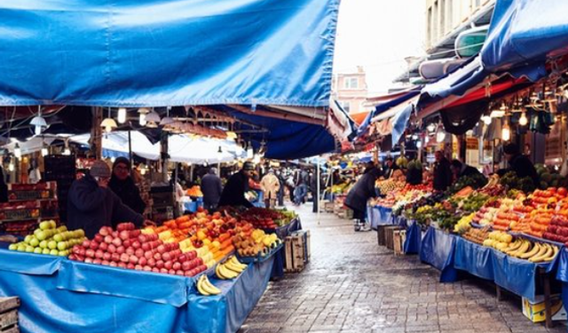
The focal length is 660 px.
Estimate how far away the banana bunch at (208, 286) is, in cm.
630.3
